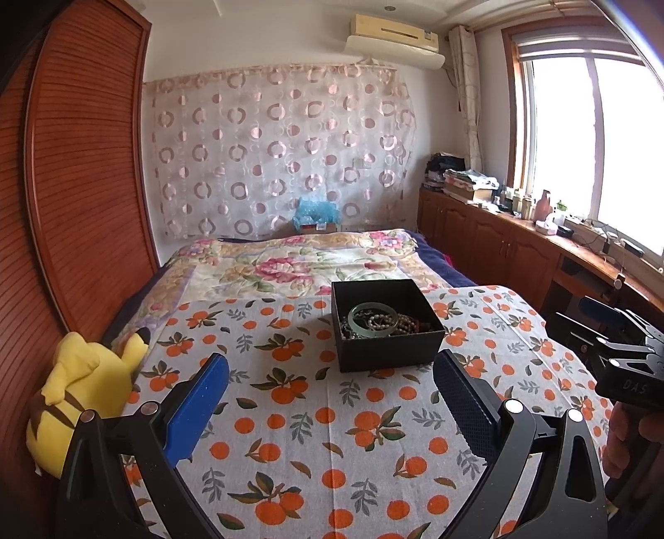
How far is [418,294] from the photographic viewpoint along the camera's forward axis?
35.8 centimetres

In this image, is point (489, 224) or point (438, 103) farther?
point (438, 103)

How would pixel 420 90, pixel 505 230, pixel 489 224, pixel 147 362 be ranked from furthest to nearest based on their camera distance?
pixel 420 90, pixel 489 224, pixel 505 230, pixel 147 362

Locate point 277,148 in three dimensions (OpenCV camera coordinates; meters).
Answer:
(-0.439, -1.075, 1.820)

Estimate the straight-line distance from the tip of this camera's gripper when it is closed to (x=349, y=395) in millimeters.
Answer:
169

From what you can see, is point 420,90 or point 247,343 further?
point 420,90

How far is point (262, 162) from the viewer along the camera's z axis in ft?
6.062

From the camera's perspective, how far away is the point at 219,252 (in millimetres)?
1309

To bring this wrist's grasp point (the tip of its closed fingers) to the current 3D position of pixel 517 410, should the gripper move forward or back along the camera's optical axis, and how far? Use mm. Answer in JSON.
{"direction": "back", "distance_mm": 73}

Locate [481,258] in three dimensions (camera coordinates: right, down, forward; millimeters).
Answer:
(1032, -165, 1539)

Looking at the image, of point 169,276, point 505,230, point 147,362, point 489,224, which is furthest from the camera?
point 489,224

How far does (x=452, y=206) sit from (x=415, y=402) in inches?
74.78

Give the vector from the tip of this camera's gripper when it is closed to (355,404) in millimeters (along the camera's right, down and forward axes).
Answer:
(26, 101, 128)

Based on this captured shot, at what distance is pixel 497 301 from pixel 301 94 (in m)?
2.036

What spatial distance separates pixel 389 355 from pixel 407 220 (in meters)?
2.217

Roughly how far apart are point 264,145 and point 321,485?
2.119 meters

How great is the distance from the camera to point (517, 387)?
0.253 meters

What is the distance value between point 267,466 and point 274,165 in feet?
6.783

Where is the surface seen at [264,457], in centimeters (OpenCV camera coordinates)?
(-6.4, 16.9, 19.9)

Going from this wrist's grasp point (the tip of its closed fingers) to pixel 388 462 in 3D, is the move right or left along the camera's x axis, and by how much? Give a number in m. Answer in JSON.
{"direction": "right", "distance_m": 0.055}

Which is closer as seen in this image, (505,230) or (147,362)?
(147,362)

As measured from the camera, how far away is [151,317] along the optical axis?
698 millimetres

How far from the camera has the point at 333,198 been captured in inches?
83.63

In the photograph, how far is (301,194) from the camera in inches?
81.06

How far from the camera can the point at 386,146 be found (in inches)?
76.30

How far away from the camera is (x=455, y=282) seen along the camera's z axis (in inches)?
42.21

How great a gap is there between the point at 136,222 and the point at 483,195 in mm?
2181
